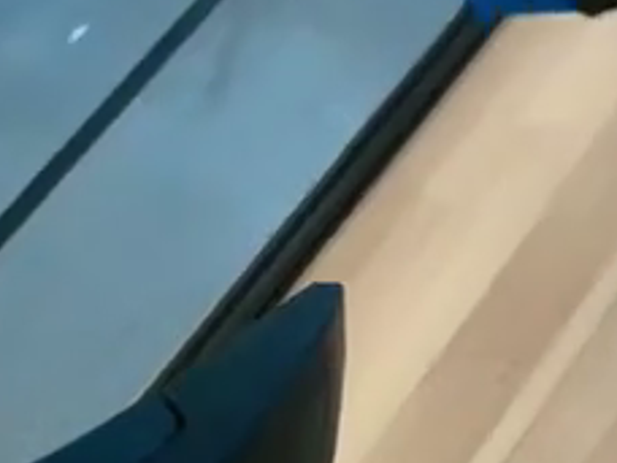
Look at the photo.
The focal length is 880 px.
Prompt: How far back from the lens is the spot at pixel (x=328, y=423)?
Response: The distance from the camera to the spot at pixel (x=328, y=423) comes out to 97 mm.

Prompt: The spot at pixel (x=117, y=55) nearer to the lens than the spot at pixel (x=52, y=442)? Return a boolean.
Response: false

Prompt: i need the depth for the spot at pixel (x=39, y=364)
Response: Measured from the camera, the spot at pixel (x=39, y=364) is 1703 mm away.

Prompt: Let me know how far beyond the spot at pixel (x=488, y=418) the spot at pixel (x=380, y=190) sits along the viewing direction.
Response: Depth-wise, the spot at pixel (x=380, y=190) exceeds the spot at pixel (x=488, y=418) by 90 mm.

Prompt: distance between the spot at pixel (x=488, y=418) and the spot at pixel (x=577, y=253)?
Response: The Euclidean distance from the spot at pixel (x=488, y=418) to the spot at pixel (x=577, y=253) measures 98 mm.

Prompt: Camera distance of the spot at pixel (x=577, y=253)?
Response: In this image, the depth of the spot at pixel (x=577, y=253) is roughly 450 mm.

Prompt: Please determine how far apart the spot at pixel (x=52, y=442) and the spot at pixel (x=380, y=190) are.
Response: Measured in 3D, the distance from the spot at pixel (x=52, y=442) to the spot at pixel (x=380, y=190) is 1248 mm.

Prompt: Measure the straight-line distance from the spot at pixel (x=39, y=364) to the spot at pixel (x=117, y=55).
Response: Measured in 3D, the distance from the spot at pixel (x=39, y=364) to the spot at pixel (x=117, y=55) is 750 mm.

